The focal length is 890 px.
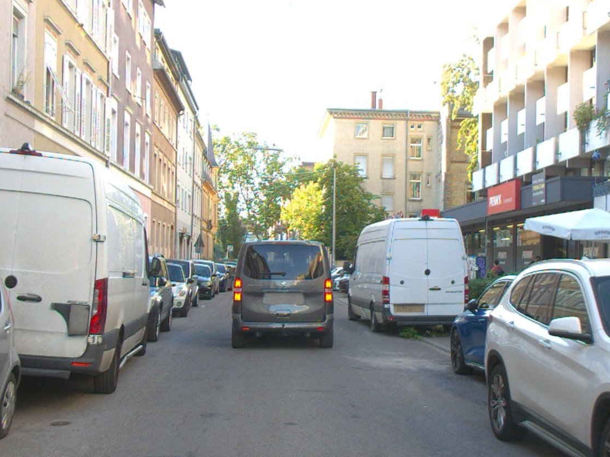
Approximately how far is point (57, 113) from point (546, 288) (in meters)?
19.9

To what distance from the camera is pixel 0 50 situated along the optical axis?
65.0ft

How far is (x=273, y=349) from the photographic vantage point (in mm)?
15387

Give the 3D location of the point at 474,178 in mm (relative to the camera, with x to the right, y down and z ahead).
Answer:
(12744, -3612, 67175)

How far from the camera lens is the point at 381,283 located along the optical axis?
19992mm

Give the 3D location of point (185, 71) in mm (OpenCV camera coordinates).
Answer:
(-8605, -10788, 64662)

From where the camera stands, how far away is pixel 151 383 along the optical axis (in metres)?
11.5

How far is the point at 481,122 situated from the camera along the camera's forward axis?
224 feet

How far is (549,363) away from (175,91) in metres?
52.6

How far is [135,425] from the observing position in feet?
27.9

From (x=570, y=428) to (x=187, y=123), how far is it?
2388 inches

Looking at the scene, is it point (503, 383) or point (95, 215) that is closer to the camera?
point (503, 383)

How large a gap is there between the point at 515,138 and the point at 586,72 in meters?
14.6

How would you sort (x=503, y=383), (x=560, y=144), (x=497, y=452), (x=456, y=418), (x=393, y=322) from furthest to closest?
(x=560, y=144)
(x=393, y=322)
(x=456, y=418)
(x=503, y=383)
(x=497, y=452)

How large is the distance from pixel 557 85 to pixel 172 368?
43823 millimetres

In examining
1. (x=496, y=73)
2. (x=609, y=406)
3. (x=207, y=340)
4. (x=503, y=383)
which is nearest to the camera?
(x=609, y=406)

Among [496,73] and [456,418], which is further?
[496,73]

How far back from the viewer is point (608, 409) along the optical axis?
5914 millimetres

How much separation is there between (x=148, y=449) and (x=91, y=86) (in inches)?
949

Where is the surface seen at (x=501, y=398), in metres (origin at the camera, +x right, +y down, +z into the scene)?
(1.86, 1.54, 8.40)

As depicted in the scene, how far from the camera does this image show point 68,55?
26312 millimetres

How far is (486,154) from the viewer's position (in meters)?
68.1

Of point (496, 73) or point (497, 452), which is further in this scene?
point (496, 73)
